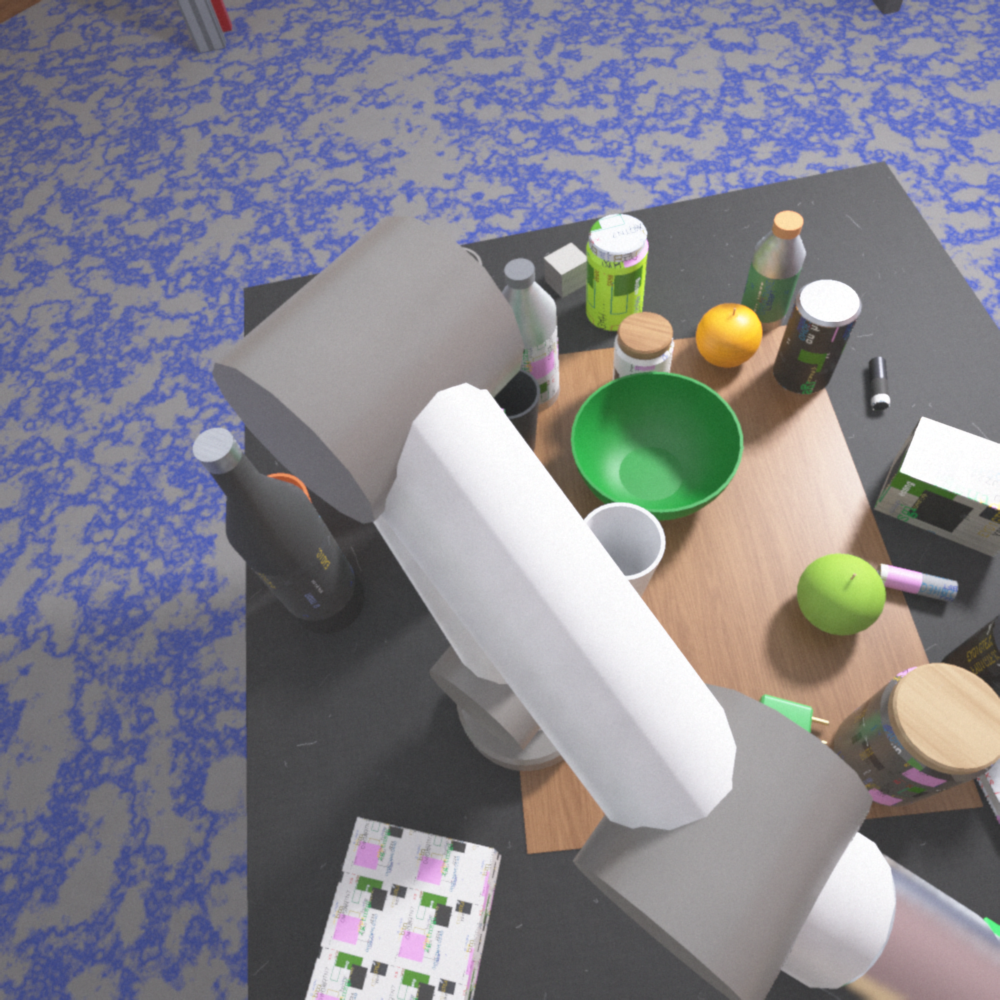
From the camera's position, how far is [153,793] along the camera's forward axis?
1.46 m

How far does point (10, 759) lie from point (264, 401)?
5.204 feet

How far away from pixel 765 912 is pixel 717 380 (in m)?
0.69

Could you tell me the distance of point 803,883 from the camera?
0.33 m

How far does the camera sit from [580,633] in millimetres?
331

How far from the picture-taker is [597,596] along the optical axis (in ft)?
1.10

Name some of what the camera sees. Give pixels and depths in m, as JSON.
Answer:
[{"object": "block", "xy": [565, 270], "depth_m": 0.976}, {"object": "jar", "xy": [922, 734], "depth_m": 0.557}]

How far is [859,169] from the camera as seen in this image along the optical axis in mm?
1076

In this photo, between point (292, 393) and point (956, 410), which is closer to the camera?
point (292, 393)

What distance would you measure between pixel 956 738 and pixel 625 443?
0.44 metres

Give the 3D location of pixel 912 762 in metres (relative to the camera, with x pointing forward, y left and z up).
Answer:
(0.565, -0.304, -0.194)

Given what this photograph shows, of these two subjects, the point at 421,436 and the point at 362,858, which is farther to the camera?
the point at 362,858

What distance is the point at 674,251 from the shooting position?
1031 mm

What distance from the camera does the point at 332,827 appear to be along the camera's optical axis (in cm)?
70.8

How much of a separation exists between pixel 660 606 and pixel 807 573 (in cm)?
14.5

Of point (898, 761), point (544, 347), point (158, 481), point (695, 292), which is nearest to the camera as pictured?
point (898, 761)

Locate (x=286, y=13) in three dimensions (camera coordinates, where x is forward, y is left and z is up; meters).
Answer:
(2.818, 0.785, 1.790)

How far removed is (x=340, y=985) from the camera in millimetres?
592
